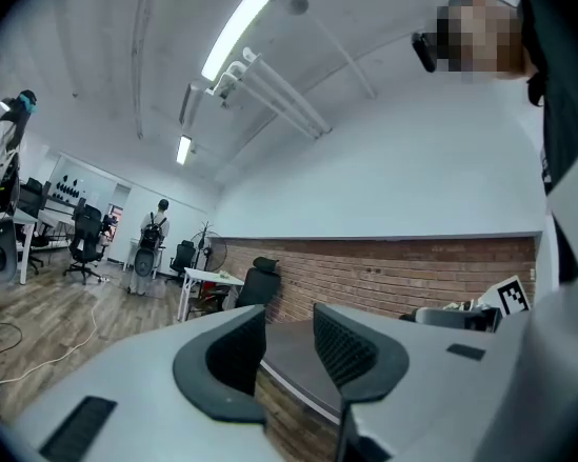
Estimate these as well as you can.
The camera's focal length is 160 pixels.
[request] What's farther from the viewpoint: point (210, 140) or point (173, 189)?
[reply] Point (173, 189).
[request] How far away from the viewer does point (396, 245) sit?
[reply] Around 102cm.
[request] Q: distance between point (179, 128) and point (216, 256)?
[reply] Around 308cm.
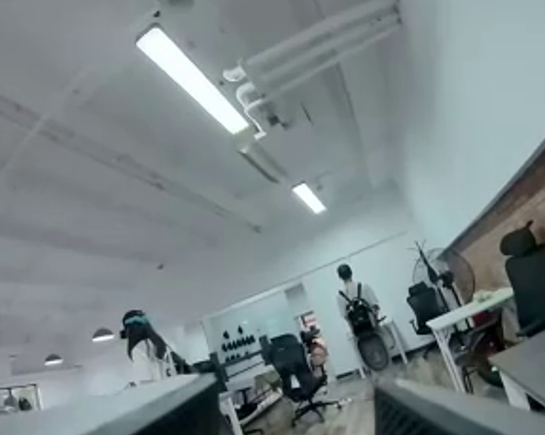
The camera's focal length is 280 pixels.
[request] What's farther from the viewpoint: point (258, 243) or point (443, 280)?
[reply] Point (258, 243).
[request] How far away from the viewer does point (299, 235) sit?
[reply] Around 546cm.
[request] Q: distance between point (258, 243) and point (426, 335)?
[reply] Around 358cm.
